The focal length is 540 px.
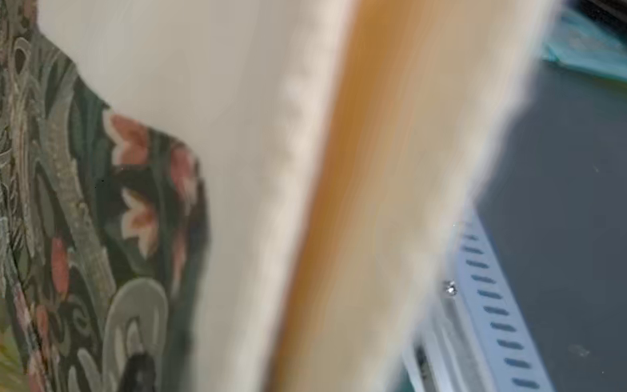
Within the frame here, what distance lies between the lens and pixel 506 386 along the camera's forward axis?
0.396m

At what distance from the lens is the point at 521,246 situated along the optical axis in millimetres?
483

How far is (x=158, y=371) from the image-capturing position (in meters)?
0.084

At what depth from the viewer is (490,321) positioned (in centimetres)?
42.3

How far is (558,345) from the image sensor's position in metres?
0.436

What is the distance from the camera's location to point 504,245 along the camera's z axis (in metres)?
0.477

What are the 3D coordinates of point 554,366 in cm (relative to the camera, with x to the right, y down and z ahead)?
(14.4, 9.5, 42.4)

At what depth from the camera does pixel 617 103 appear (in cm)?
71.2

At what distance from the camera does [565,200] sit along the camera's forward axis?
547 millimetres

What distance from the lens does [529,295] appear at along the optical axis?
453 millimetres
